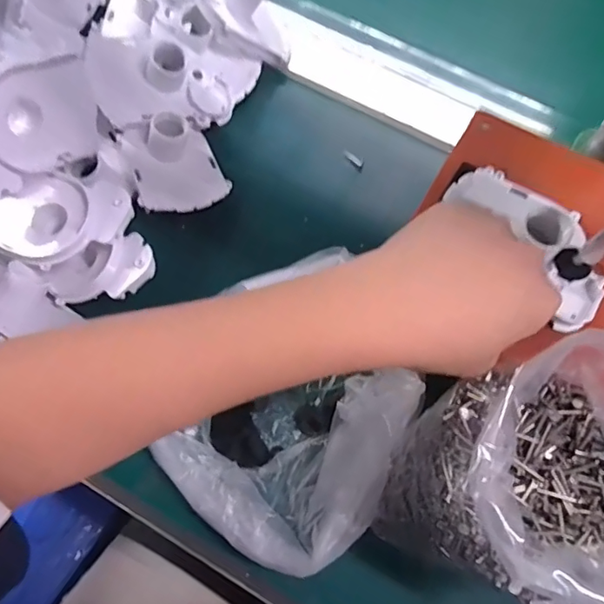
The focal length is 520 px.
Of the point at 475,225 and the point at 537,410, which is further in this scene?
the point at 537,410

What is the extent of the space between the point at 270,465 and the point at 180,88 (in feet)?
0.928

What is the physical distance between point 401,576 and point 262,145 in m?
0.329

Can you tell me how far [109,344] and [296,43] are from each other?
1.096 ft

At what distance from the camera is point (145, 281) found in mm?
340

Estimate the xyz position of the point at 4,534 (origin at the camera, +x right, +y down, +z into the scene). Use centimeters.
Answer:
(-12.2, 9.5, 19.8)

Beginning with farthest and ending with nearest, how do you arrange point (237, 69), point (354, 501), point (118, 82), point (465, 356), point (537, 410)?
1. point (237, 69)
2. point (118, 82)
3. point (354, 501)
4. point (537, 410)
5. point (465, 356)

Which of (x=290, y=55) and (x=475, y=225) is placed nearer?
(x=475, y=225)

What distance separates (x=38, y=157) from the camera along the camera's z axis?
33.0 cm

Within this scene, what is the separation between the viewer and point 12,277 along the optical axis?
1.042ft

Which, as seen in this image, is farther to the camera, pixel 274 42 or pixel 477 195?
pixel 274 42

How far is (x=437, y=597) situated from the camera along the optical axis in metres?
0.335

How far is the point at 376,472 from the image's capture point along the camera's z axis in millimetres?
299

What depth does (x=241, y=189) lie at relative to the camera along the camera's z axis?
398 mm

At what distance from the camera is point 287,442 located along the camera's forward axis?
0.342m

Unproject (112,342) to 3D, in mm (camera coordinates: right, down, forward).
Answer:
(-81, 18, 216)

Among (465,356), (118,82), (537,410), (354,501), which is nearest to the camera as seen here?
(465,356)

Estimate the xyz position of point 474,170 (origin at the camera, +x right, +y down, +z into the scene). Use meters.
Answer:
(0.104, -0.079, 0.330)

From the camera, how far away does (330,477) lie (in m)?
0.312

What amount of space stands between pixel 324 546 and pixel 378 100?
34.1 centimetres

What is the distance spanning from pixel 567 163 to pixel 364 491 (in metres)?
0.248

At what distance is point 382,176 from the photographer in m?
0.408

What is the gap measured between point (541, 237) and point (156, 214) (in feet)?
0.824
